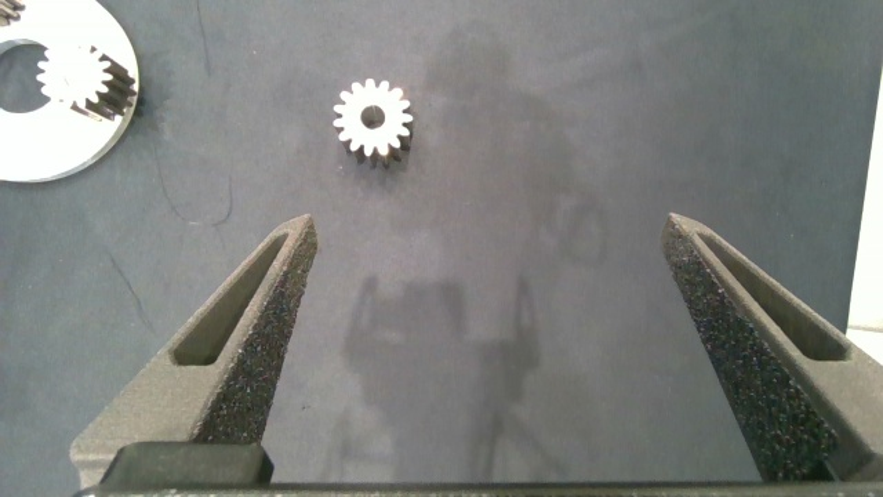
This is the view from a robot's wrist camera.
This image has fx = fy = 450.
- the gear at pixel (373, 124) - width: 4.5 cm
